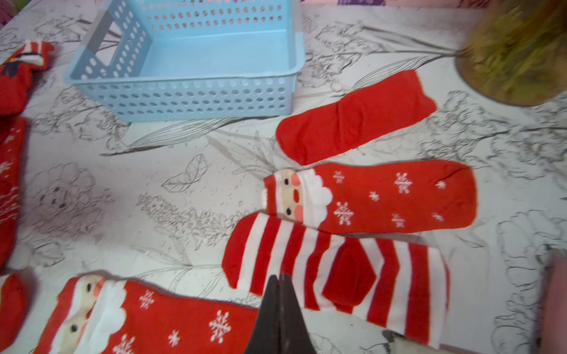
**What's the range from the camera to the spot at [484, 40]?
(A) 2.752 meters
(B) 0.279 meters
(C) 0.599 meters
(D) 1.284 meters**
B

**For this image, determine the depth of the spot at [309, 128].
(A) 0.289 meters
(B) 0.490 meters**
A

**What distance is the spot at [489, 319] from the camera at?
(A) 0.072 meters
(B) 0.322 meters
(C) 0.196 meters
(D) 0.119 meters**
C

